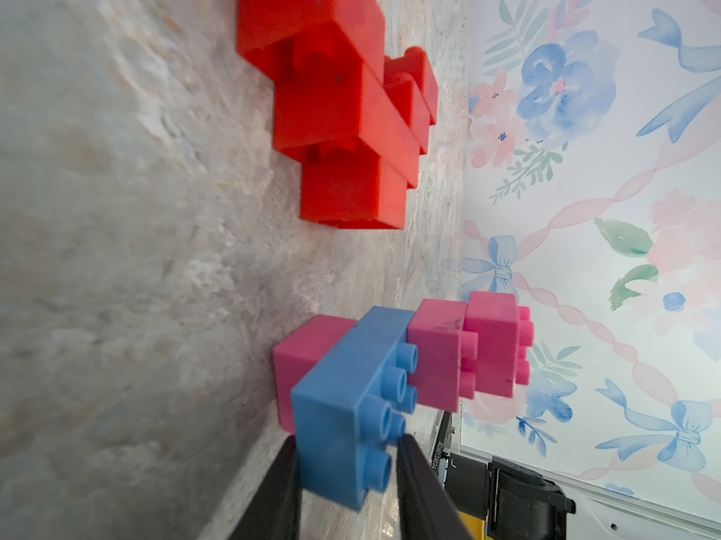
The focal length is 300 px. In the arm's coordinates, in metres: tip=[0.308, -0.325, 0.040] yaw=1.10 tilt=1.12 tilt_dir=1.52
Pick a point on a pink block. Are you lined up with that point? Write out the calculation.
Pink block: at (306, 345)
Spot straight below the gripper: (289, 425)
Offset right in the image ≈ 0.001 m
Offset up in the image ≈ 0.027 m
Image right, in the arm's axes = (cos(yaw), sin(yaw)) = (cos(1.10), sin(1.10)) = (0.454, 0.891)
Image up, in the arm's axes = (-sin(yaw), cos(yaw)) = (-0.891, 0.454)
Move = offset right · image right + offset up · image up = 0.001 · (0.454, 0.891) + 0.027 · (-0.891, 0.454) = (-0.024, 0.013) m
Target = tip + move = (0.308, -0.325) + (-0.024, 0.013) = (0.284, -0.312) m
Distance to move = √((-0.024)² + 0.013²) = 0.027 m
Lined up (within 0.02 m)? 0.027 ≥ 0.02, so no
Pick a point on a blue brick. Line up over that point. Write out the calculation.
Blue brick: at (351, 394)
Spot straight below the gripper: (289, 425)
Offset right in the image ≈ -0.016 m, after correcting for the viewing angle (in raw pixels, the point is right of the landing spot)
Offset up in the image ≈ 0.024 m
Image right, in the arm's axes = (cos(yaw), sin(yaw)) = (cos(1.10), sin(1.10)) = (0.454, 0.891)
Image up, in the arm's axes = (-sin(yaw), cos(yaw)) = (-0.891, 0.454)
Move = offset right · image right + offset up · image up = -0.016 · (0.454, 0.891) + 0.024 · (-0.891, 0.454) = (-0.029, -0.003) m
Target = tip + move = (0.308, -0.325) + (-0.029, -0.003) = (0.279, -0.328) m
Distance to move = √((-0.029)² + (-0.003)²) = 0.029 m
Lined up to begin with (within 0.02 m)? 0.029 ≥ 0.02, so no
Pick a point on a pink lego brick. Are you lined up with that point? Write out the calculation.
Pink lego brick: at (444, 381)
Spot straight below the gripper: (289, 425)
Offset right in the image ≈ 0.030 m
Offset up in the image ≈ 0.013 m
Image right, in the arm's axes = (cos(yaw), sin(yaw)) = (cos(1.10), sin(1.10)) = (0.454, 0.891)
Image up, in the arm's axes = (-sin(yaw), cos(yaw)) = (-0.891, 0.454)
Move = offset right · image right + offset up · image up = 0.030 · (0.454, 0.891) + 0.013 · (-0.891, 0.454) = (0.002, 0.033) m
Target = tip + move = (0.308, -0.325) + (0.002, 0.033) = (0.310, -0.292) m
Distance to move = √(0.002² + 0.033²) = 0.033 m
Lined up (within 0.02 m)? 0.033 ≥ 0.02, so no
